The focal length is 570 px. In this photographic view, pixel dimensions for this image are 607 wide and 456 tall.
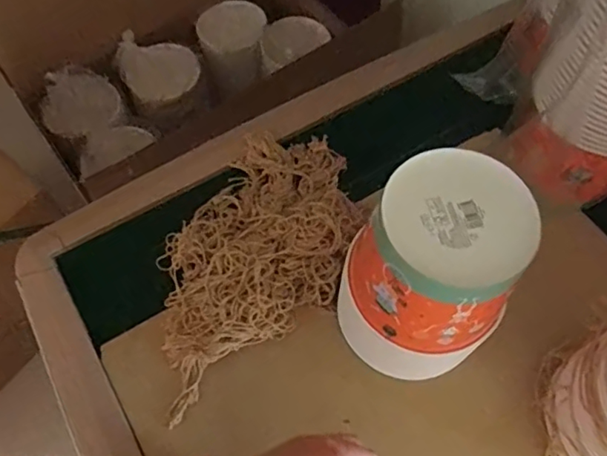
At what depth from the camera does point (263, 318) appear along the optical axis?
62.2 cm

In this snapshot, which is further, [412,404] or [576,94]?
[412,404]

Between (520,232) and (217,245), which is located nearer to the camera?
(520,232)

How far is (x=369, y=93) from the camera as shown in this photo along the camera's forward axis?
0.818 meters

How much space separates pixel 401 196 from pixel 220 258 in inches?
9.99

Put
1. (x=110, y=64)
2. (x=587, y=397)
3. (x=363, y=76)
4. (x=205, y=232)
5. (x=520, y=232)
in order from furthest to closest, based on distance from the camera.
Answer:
(x=110, y=64)
(x=363, y=76)
(x=205, y=232)
(x=587, y=397)
(x=520, y=232)

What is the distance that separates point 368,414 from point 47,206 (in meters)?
0.792

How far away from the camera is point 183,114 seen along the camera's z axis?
1.275 metres

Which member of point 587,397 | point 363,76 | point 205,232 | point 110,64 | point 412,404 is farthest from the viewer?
point 110,64

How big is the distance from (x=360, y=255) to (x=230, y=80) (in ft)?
2.873

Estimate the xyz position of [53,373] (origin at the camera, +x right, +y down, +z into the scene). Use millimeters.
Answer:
(-319, 185, 723)

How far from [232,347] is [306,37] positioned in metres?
0.895

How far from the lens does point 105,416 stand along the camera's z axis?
0.742 m

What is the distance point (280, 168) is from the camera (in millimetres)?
735

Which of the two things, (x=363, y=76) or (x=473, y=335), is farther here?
(x=363, y=76)

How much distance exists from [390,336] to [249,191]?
28.6 cm

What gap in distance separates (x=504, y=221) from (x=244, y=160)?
0.382 m

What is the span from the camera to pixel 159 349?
0.639m

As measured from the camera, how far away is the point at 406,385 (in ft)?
2.013

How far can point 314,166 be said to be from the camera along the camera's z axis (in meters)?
0.737

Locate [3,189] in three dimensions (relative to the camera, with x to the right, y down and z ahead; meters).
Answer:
(-0.579, -0.074, 1.095)

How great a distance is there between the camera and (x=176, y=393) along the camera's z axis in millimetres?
615

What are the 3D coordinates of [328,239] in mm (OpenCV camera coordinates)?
(28, 13, 640)
